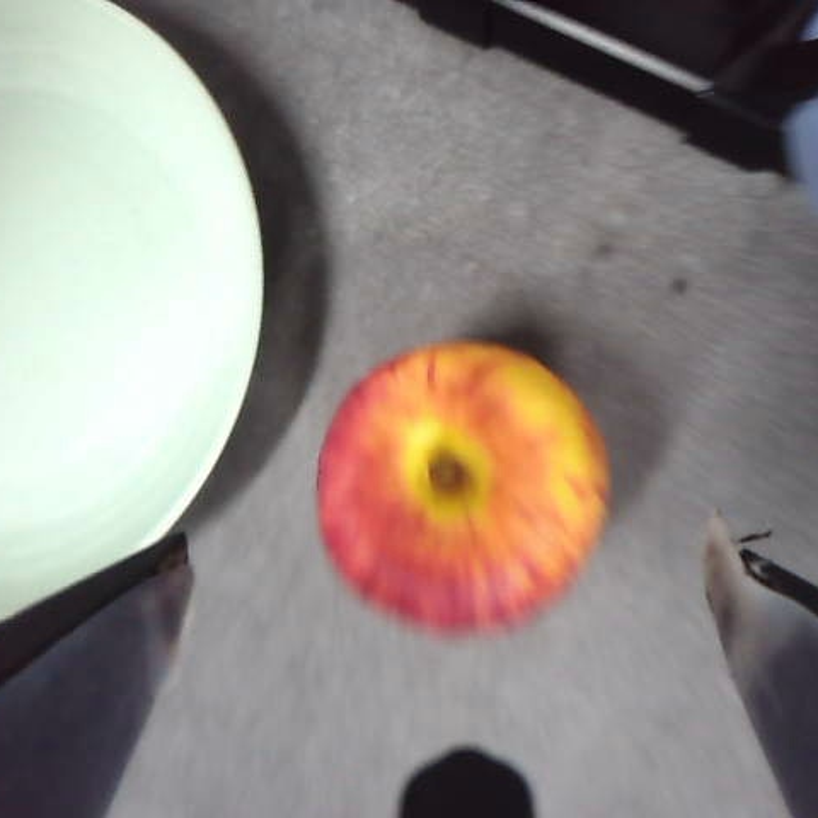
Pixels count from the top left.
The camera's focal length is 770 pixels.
whats the distance to the apple from the gripper fingers
Report lengths in cm.
4.2
How far forward along the gripper's axis does the plate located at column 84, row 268 sit relative to the gripper's fingertips? Report lengths in cm.
13.0
State the lateral offset of the plate with respect to the gripper tips. Report lengths in cm. Use signs: + is right.
-11.8
Tell me the up/down offset of the plate relative to the end effector's line of sight in the wrist image. Report lengths in cm. Use signs: + is down.
-2.5
